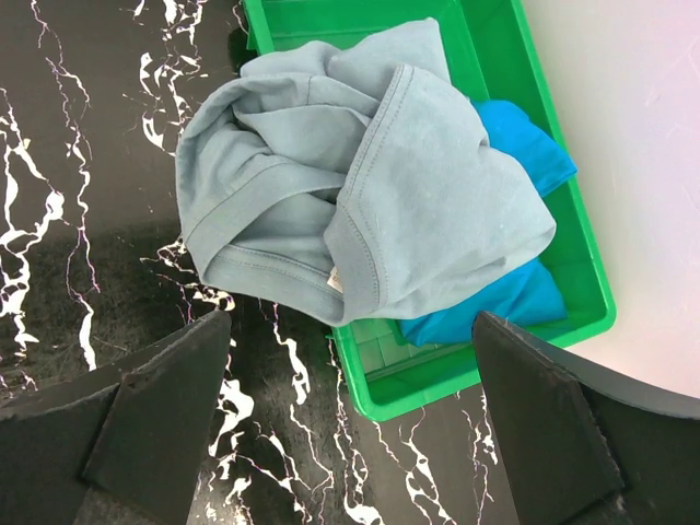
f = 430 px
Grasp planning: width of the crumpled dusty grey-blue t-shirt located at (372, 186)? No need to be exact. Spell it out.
One hundred ninety-two millimetres
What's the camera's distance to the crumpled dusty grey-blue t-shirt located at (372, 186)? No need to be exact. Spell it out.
Two hundred forty millimetres
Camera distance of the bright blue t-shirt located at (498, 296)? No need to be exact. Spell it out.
Three hundred seventy-six millimetres
